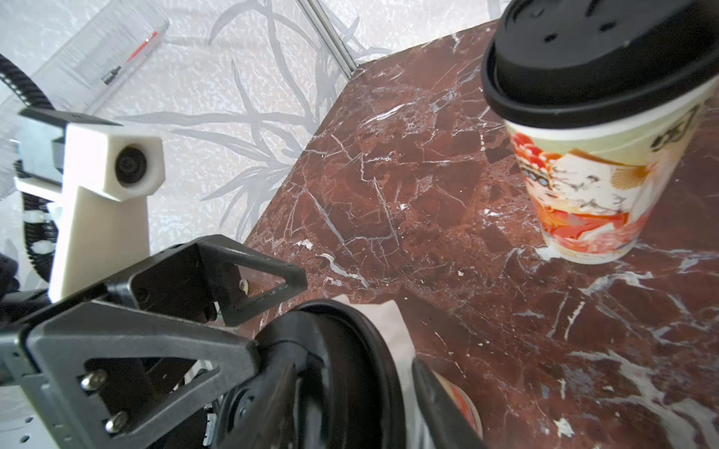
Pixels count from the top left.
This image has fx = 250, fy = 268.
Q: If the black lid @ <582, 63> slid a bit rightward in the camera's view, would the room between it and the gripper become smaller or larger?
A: larger
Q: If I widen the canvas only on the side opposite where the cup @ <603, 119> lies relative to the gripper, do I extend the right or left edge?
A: left
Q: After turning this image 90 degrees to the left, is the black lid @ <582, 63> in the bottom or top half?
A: top
